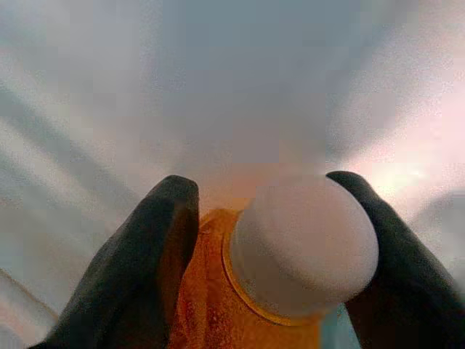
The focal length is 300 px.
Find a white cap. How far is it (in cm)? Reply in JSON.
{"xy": [305, 243], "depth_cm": 6.0}
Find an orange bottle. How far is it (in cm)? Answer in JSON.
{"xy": [217, 320], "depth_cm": 7.4}
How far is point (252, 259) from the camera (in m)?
0.06
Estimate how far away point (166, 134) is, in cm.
10.8
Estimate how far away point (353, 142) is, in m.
0.10
